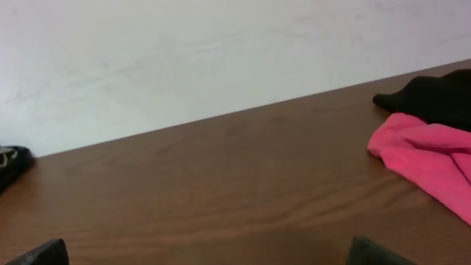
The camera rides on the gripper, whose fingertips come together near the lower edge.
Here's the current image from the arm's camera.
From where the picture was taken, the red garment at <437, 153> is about 332 millimeters away.
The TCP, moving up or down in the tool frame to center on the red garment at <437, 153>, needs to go 64 millimeters down.
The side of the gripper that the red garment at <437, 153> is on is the right.
